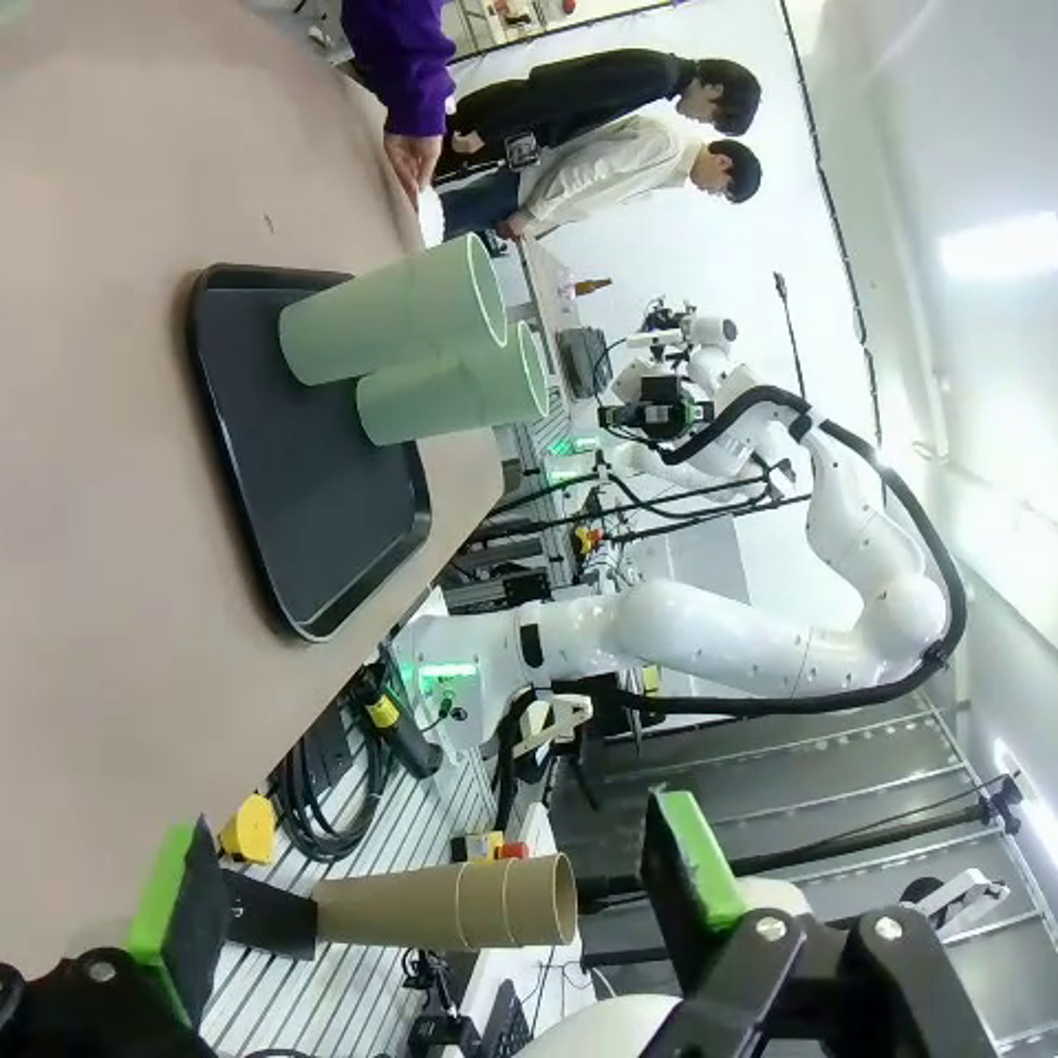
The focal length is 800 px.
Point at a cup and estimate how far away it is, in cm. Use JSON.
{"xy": [433, 303], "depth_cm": 51.9}
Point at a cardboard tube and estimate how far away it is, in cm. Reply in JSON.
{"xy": [538, 893], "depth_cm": 64.0}
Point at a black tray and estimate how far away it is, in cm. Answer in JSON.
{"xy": [333, 505], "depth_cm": 62.3}
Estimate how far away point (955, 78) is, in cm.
244.1
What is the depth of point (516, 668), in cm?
101.2
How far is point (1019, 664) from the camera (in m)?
3.093
